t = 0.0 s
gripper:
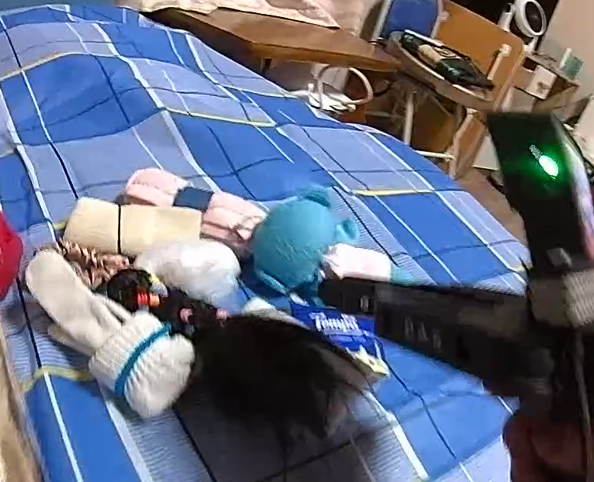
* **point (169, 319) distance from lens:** 27.7 cm
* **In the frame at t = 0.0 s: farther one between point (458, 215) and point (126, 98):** point (458, 215)
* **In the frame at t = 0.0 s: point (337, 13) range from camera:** 144.0 cm
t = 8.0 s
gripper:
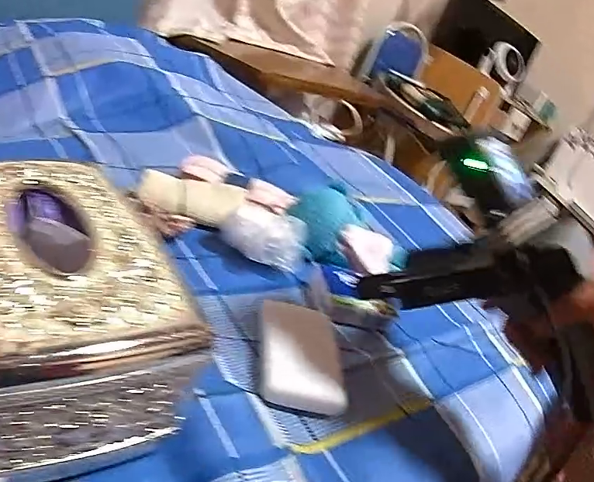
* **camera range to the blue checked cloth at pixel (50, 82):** 60.8 cm
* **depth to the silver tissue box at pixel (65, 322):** 16.6 cm
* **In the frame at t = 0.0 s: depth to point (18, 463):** 12.6 cm
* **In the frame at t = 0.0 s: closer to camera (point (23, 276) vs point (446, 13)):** point (23, 276)
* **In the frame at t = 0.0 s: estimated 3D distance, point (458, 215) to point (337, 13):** 106.3 cm
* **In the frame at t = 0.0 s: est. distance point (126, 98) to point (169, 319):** 36.0 cm
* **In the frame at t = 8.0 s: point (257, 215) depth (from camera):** 43.0 cm
